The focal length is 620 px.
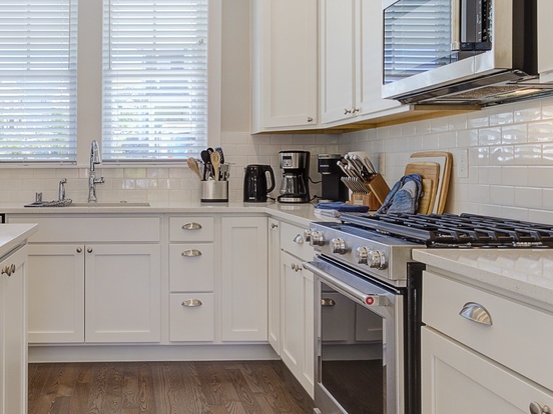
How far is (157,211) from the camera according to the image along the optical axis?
346 cm

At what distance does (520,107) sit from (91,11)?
111 inches

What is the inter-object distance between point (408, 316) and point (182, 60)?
285 centimetres

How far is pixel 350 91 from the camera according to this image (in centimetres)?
308

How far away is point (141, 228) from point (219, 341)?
79 centimetres

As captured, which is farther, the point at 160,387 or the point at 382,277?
the point at 160,387

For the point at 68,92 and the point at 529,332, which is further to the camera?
the point at 68,92

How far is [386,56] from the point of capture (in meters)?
2.49

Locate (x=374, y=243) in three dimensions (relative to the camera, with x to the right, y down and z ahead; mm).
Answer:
(269, 103, 1823)

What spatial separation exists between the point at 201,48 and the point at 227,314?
1.77m

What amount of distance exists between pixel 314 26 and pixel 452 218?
1.76m

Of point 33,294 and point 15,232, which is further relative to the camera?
point 33,294

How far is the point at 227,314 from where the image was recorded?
359 cm

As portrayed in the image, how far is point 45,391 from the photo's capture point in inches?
120

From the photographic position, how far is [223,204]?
3891 millimetres

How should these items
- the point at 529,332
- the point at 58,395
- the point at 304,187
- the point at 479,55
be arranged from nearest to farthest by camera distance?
the point at 529,332
the point at 479,55
the point at 58,395
the point at 304,187

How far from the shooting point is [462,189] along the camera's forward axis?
261 cm

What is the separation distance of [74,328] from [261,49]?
198cm

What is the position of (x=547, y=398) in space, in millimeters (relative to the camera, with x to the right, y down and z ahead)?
(488, 350, 1220)

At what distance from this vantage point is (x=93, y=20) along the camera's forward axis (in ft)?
13.0

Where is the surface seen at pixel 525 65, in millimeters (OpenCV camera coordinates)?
(666, -387, 1789)

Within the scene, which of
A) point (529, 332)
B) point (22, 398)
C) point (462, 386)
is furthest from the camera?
point (22, 398)

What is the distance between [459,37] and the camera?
1.87 meters
